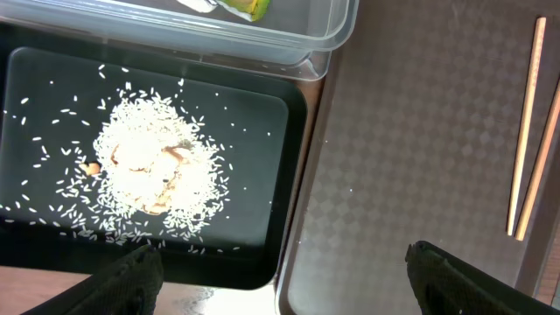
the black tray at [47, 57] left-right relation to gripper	Left.
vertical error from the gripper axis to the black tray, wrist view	Up 43mm.
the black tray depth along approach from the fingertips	188mm.
